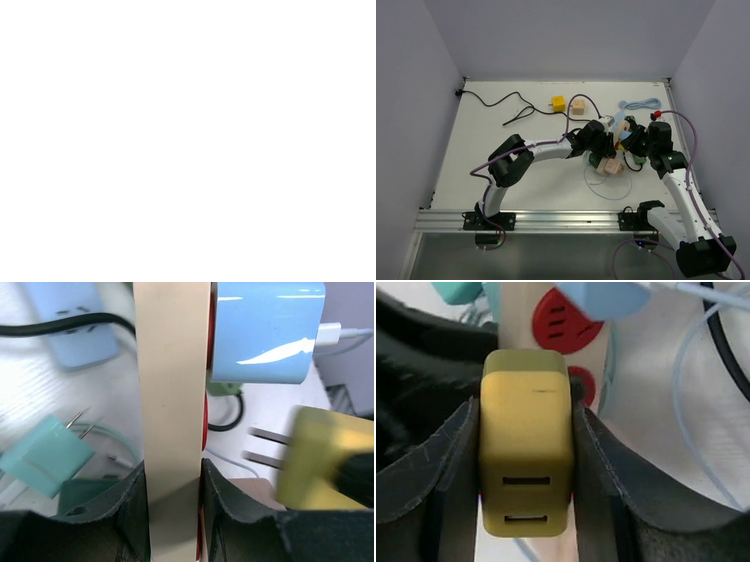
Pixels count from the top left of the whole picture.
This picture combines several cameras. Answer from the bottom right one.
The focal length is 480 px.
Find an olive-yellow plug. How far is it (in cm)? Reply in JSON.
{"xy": [524, 459], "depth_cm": 12.1}
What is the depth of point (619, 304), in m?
0.159
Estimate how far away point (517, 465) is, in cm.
12.2
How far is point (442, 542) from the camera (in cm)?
7.7
